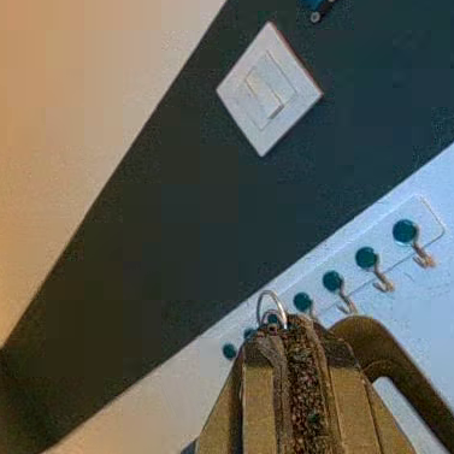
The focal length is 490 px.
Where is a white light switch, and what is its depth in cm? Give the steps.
Pixel: (269, 88)
Edges: (233, 121), (296, 58)
Apparent span = √((296 − 233)² + (121 − 58)²) = 89 px
True span ≈ 7.5 cm
Depth = focal length × true span ÷ apparent span = 490 × 7.5 ÷ 89 = 41.3 cm
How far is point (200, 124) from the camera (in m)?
0.452
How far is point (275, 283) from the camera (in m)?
0.457
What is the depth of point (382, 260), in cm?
38.7
